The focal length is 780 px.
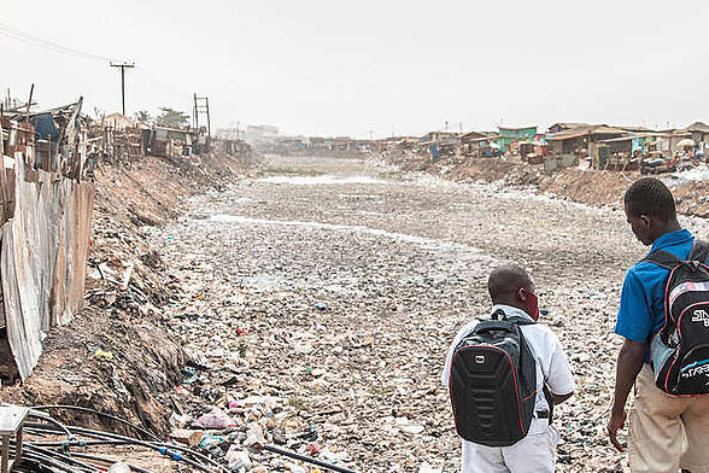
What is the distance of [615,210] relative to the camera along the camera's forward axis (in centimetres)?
2718

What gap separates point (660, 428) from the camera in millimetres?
2825

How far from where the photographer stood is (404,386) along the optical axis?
8039 mm

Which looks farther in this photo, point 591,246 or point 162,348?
point 591,246

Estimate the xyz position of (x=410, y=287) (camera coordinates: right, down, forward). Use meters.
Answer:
(0.96, 0.87, 13.17)

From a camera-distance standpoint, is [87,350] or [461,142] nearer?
[87,350]

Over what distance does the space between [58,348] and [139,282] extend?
4.36m

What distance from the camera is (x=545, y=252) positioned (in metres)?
17.2

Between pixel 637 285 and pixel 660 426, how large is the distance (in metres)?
0.55

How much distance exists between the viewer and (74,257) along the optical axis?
9005 mm

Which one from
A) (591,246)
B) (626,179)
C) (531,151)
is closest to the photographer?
(591,246)

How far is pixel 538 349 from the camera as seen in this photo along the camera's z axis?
2.92 meters

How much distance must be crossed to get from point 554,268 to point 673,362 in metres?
12.7

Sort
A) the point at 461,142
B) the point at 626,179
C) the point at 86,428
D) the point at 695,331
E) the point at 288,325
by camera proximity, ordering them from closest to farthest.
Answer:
the point at 695,331
the point at 86,428
the point at 288,325
the point at 626,179
the point at 461,142

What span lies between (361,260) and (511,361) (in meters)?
13.4

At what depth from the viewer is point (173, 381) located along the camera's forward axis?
8.20 meters

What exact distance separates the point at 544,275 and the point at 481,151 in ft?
137

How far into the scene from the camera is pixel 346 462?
20.6ft

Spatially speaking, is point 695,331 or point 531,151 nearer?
point 695,331

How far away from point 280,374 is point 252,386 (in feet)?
1.63

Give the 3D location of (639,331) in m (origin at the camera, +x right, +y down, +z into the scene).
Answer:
(1.07, 0.35, 2.79)

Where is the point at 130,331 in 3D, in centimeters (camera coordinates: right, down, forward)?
(-240, 104, 884)

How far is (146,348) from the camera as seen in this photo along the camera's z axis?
8440mm
